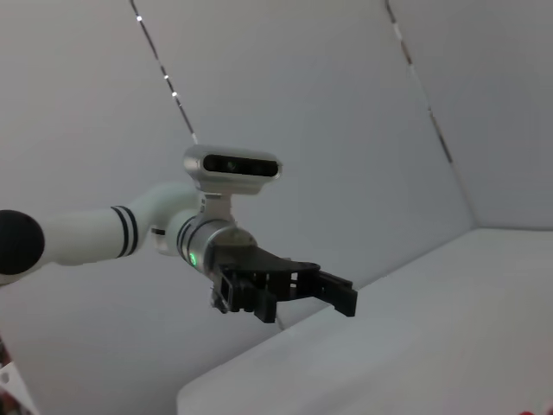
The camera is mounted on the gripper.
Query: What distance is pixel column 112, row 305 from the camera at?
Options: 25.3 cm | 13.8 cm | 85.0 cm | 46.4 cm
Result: 85.0 cm
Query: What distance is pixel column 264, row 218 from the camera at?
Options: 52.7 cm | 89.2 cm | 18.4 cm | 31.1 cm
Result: 89.2 cm
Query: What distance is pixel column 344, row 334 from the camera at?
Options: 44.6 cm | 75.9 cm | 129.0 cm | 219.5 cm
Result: 75.9 cm
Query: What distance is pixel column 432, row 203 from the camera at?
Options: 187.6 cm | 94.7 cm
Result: 94.7 cm
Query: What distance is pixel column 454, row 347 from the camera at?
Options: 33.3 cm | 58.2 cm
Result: 58.2 cm
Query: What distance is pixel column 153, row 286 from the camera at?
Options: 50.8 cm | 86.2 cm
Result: 86.2 cm
